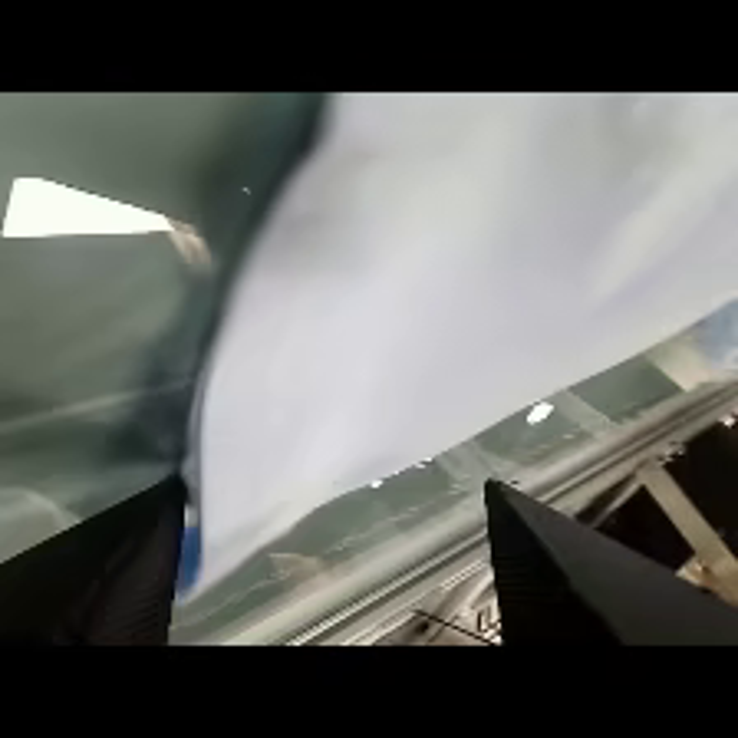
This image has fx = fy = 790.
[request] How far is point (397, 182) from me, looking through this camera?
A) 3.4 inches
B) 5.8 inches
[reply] B) 5.8 inches
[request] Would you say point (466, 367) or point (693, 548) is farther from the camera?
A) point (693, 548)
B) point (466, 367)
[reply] A) point (693, 548)
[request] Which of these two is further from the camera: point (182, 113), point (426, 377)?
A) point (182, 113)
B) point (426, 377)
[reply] B) point (426, 377)
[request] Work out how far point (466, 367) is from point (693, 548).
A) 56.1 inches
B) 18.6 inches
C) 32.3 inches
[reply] B) 18.6 inches
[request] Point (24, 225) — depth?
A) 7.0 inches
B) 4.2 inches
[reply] B) 4.2 inches
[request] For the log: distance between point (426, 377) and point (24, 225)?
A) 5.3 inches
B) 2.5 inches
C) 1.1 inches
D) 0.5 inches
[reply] A) 5.3 inches
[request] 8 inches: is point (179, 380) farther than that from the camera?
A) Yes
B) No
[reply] B) No
